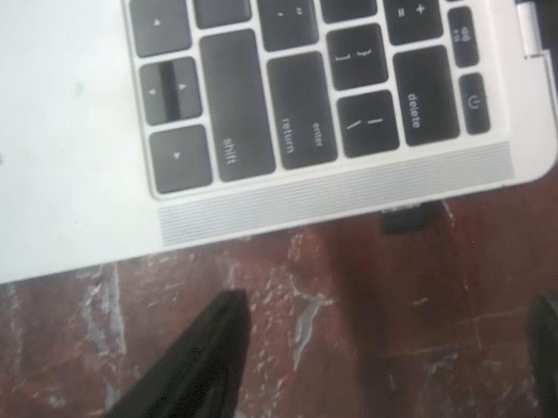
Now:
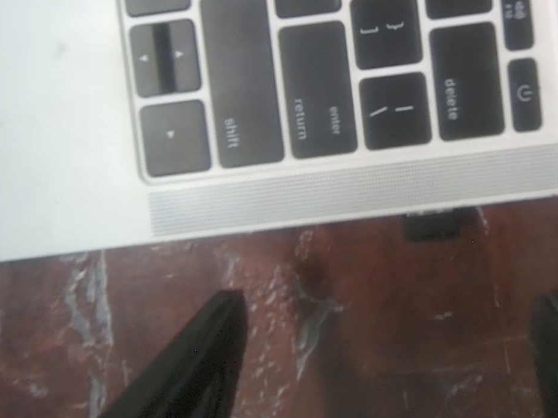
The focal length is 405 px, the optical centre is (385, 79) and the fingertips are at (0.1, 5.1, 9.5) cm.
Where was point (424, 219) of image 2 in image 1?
[397, 214]
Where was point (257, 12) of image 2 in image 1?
[248, 47]
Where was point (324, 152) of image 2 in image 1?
[309, 162]
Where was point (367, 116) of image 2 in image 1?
[344, 129]
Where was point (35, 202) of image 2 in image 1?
[56, 223]
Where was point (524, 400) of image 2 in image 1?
[495, 372]
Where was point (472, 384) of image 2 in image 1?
[449, 362]
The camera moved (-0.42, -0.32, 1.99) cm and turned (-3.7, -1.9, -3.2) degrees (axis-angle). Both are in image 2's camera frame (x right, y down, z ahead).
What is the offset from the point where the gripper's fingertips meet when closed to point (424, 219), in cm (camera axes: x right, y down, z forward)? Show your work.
In image 1: (397, 214)
Lens distortion: small
With the camera's turn undone = (397, 214) rotated by (3.7, 1.9, 3.2) degrees = (403, 186)
Shift in y = 186 - 219 = -33 px
Pixels from centre = 186 - 79 = 107 px
Depth = (focal length · move down - pixels from centre · move ahead) / shift = (405 · (-0.32) - 107 · 1.99) / (-33) = (-129.6 - 212.93) / (-33) = -342.53 / (-33) = 10.4 cm
Right of the camera ≈ 1.0 cm
Down from the camera ≈ 3.3 cm
From the fingertips = (right, down, depth) - fingertips = (1.0, 3.3, 10.4) - (0.1, 5.1, 9.5) = (0.9, -1.8, 0.9) cm
If I closed now, would that point be between the fingertips? no
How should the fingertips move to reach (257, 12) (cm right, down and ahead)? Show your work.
In image 1: (248, 47)
Lens distortion: small
With the camera's turn undone = (248, 47) rotated by (3.7, 1.9, 3.2) degrees = (265, 14)
Shift in x = 265 - 257 = 8 px, too small to triangulate
Estimated depth ≈ 10.1 cm
Right of the camera = (x - centre x) · depth / focal length = (257 - 385) · 10.1 / 405 = -3.2 cm
Down from the camera = (y - centre y) · depth / focal length = (12 - 79) · 10.1 / 405 = -1.7 cm
From the fingertips = (right, down, depth) - fingertips = (-3.2, -1.7, 10.1) - (0.1, 5.1, 9.5) = (-3.3, -6.8, 0.6) cm
If I closed now, would that point be between the fingertips? no
